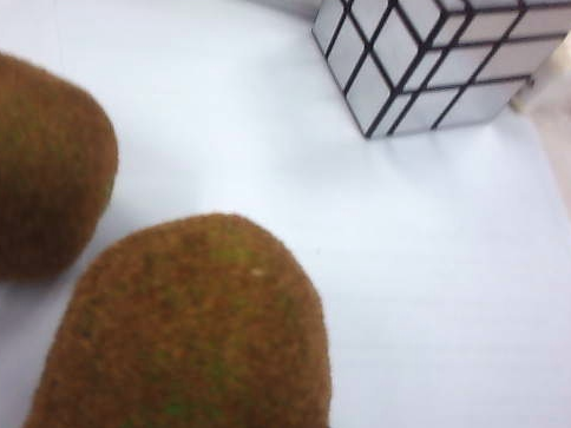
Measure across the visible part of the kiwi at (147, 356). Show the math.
Real span ~ 4.5 cm
Opposite edges: (48, 356), (328, 356)
Span in pixels = 328 - 48 = 280 px
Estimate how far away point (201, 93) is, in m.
0.193
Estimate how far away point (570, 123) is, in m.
0.218
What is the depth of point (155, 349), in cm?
7.6
